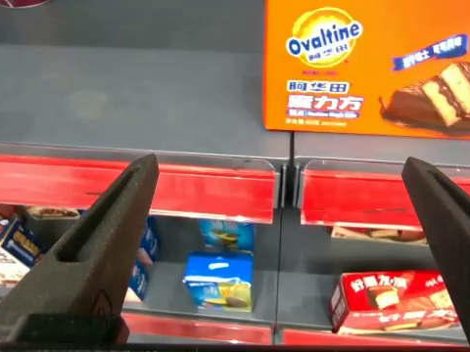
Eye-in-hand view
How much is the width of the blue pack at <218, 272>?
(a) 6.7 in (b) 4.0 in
b
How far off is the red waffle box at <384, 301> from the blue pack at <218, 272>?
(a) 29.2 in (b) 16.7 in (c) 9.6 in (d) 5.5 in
c
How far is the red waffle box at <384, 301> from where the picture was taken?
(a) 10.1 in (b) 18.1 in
b
